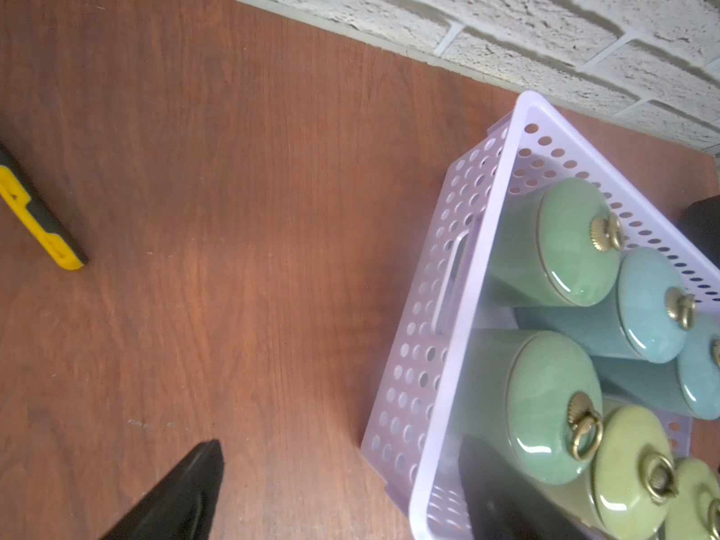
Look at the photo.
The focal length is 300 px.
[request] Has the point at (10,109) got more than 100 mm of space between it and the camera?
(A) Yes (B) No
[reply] (A) Yes
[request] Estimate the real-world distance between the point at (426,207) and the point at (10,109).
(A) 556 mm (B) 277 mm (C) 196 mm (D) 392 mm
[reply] (B) 277 mm
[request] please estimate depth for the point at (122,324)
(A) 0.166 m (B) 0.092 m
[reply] (A) 0.166 m
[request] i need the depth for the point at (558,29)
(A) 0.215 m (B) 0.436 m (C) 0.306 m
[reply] (C) 0.306 m
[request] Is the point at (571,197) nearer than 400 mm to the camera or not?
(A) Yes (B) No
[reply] (A) Yes
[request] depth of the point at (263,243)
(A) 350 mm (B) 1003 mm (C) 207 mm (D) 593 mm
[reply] (C) 207 mm
